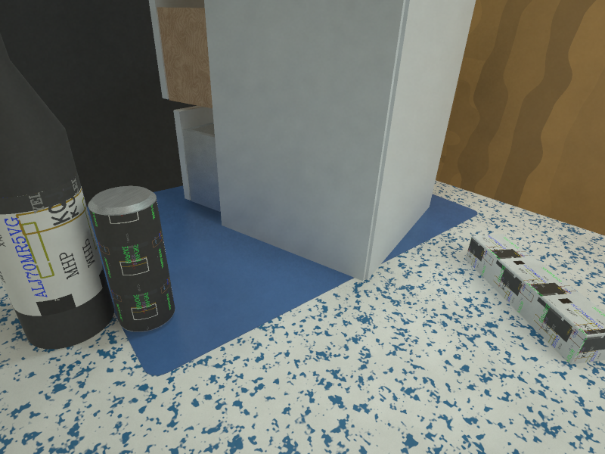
Q1. the camera and the box at (541, 297) less than 20 centimeters apart?
1) Yes
2) No
A1. 2) No

Q2. When you look at this picture and think about how far things are from the camera, which would you say is nearer, pixel (249, 161) or the can at (134, 256)?
1) the can at (134, 256)
2) pixel (249, 161)
A2. 1) the can at (134, 256)

Q3. Depth to pixel (122, 383), please.
1) 30.5 centimeters
2) 57.5 centimeters
3) 204.1 centimeters
4) 108.4 centimeters
A3. 1) 30.5 centimeters

